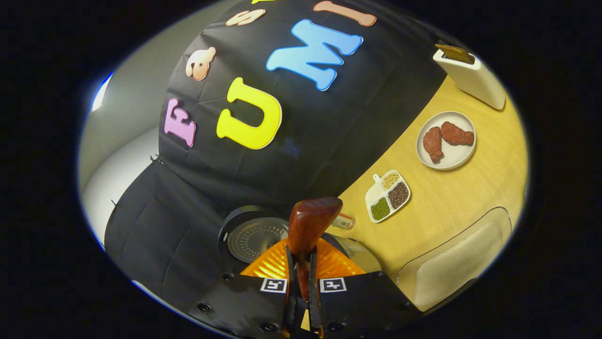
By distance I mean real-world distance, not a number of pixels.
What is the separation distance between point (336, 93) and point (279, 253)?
0.636 meters

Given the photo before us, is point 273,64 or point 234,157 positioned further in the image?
point 234,157

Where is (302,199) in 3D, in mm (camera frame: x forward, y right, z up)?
(849, 2, -177)

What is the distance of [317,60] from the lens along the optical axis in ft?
1.504

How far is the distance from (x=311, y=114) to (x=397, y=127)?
39.5cm

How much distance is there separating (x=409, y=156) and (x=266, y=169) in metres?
0.654

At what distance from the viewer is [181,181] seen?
3.035ft

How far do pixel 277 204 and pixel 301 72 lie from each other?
0.805 m

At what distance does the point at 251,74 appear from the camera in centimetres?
52.6

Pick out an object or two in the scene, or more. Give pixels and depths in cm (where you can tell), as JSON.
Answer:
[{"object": "small bottle", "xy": [345, 221], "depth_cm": 49.8}, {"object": "white chopstick holder", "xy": [470, 75]}, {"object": "wooden spoon", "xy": [313, 221], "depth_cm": 8.4}, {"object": "wooden table", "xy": [470, 188]}]

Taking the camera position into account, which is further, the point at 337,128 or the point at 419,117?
the point at 337,128

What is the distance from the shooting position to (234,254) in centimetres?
33.5

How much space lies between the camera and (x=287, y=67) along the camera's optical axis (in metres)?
0.493

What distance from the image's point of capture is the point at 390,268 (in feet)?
0.849

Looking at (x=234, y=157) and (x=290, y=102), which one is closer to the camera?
(x=290, y=102)

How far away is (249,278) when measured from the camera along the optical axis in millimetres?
61

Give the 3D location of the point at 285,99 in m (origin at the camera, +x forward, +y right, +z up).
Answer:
(0.580, -0.073, 0.354)

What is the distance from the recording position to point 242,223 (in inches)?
13.00
